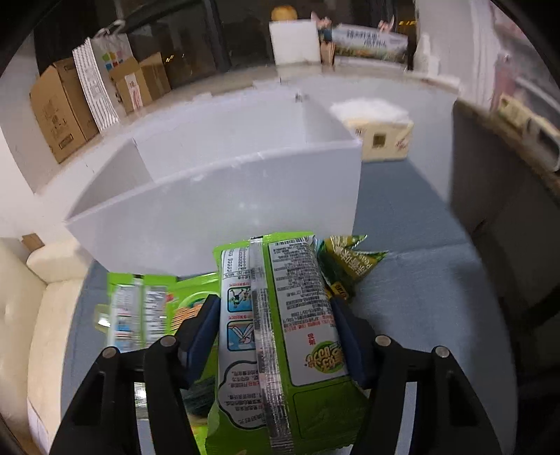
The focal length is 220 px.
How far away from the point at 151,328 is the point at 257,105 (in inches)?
12.10

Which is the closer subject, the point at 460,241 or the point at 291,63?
the point at 460,241

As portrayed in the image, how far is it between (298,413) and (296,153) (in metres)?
0.14

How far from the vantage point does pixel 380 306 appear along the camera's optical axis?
6.85 inches

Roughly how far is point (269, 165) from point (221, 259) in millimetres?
72

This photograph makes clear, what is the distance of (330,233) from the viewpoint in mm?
195

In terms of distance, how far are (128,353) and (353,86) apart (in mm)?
513

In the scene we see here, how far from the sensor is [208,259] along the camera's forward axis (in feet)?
0.66

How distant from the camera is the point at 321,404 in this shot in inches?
2.73

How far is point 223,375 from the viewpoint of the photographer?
0.266ft

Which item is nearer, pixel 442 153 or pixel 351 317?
pixel 351 317

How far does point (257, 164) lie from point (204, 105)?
344mm

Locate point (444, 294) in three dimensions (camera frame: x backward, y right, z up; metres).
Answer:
(-0.166, 0.171, -0.053)

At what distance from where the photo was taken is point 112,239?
0.529 feet

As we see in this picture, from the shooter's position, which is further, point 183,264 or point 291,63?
point 291,63

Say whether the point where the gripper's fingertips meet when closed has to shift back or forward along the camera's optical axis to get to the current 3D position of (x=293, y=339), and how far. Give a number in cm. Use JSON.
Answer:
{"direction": "back", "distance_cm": 3.8}

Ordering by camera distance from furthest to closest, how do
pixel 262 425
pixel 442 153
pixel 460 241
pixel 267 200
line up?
pixel 442 153 → pixel 460 241 → pixel 267 200 → pixel 262 425

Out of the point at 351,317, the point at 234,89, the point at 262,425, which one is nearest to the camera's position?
the point at 262,425

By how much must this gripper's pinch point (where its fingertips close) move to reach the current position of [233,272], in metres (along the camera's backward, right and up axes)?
(-0.002, -0.027, 0.016)

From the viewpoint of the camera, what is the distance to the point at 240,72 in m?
0.56

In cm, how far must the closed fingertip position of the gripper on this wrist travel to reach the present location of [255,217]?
6.7

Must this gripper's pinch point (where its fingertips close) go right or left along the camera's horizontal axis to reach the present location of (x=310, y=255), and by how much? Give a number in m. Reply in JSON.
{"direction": "right", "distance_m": 0.023}

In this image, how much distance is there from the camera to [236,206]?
0.15 meters

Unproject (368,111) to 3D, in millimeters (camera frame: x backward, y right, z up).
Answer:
(-255, 136, 194)

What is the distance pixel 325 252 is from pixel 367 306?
6.4 centimetres

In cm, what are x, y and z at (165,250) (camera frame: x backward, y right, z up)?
(-18.2, -10.4, -0.7)

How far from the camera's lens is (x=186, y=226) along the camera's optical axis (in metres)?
0.16
